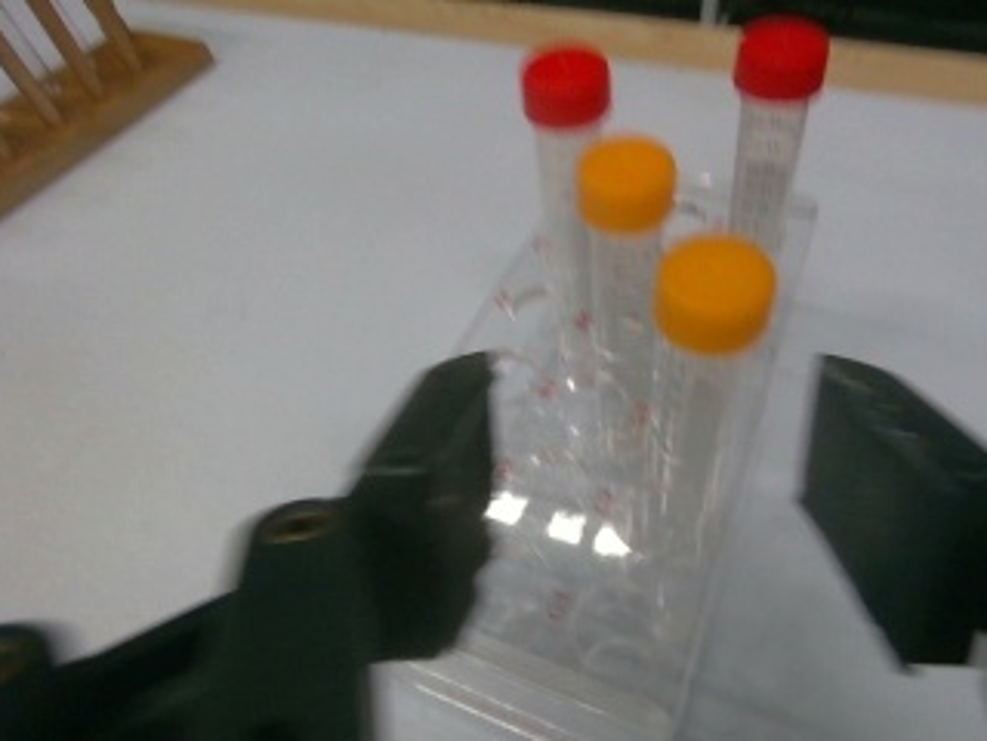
For a two-finger grasp, how wide is the orange cap at (714,288)? Roughly is fine.

20 mm

please estimate depth for the orange cap at (714,288)
Roughly is fine.

114 mm

